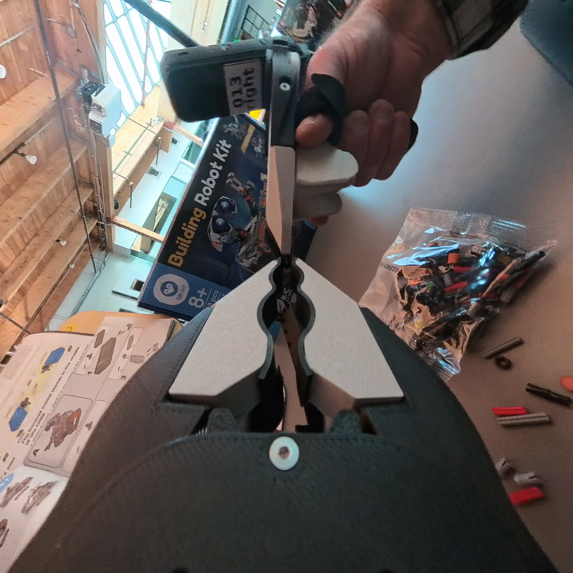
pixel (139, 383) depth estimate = 6.7 cm.
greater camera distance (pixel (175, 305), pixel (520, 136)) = Pixel (175, 305).
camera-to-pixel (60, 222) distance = 444.2 cm.
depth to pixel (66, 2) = 287.5 cm.
